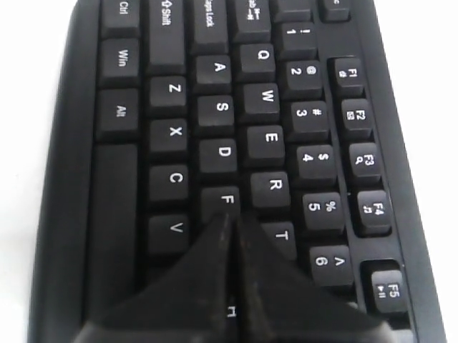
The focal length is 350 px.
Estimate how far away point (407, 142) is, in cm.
16.5
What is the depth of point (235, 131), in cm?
14.3
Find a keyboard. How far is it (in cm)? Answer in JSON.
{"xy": [201, 108], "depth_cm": 14.3}
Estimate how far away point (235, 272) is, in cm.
10.4
